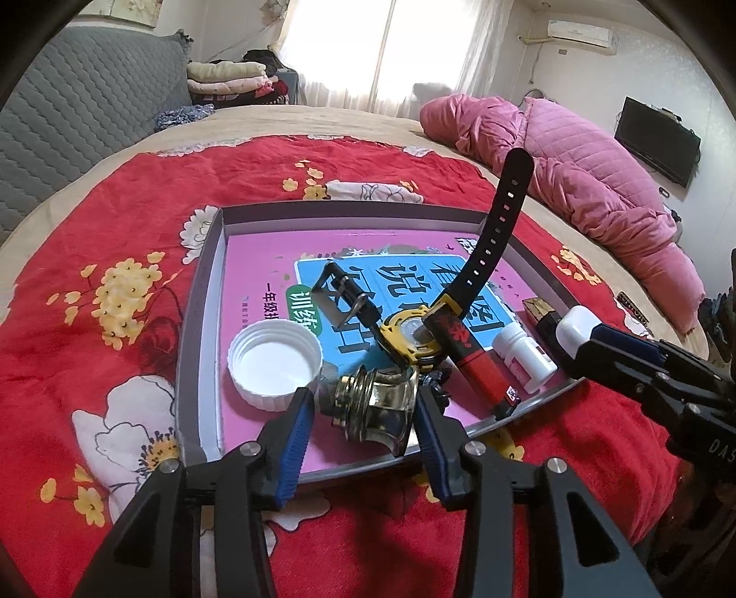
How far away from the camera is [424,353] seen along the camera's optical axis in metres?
0.155

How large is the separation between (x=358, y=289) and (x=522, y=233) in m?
0.411

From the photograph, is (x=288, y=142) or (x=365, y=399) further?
(x=288, y=142)

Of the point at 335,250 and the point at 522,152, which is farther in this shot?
the point at 335,250

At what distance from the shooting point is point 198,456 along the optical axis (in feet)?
0.304

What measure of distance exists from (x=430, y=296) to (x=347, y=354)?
0.090 meters

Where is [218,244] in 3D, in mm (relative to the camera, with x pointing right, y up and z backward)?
(-120, 64, -204)

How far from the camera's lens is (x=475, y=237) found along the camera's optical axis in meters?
0.313

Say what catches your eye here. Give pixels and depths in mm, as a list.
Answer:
- shallow grey tray [201, 322]: 146 mm
- watch strap [499, 230]: 139 mm
- pink quilt [575, 184]: 539 mm
- white cap [275, 364]: 141 mm
- red lighter [469, 354]: 150 mm
- white pill bottle [525, 357]: 159 mm

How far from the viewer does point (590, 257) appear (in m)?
0.446

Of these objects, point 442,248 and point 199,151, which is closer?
point 442,248

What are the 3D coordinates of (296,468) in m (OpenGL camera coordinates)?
(-0.022, -0.047, -0.081)

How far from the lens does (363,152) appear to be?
50.6 centimetres

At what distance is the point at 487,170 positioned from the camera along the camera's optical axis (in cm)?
73.7

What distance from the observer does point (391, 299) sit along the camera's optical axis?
20.6cm

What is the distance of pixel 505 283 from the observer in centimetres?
25.6

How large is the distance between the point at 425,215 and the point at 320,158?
0.231 m

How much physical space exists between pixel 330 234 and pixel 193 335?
0.165 meters
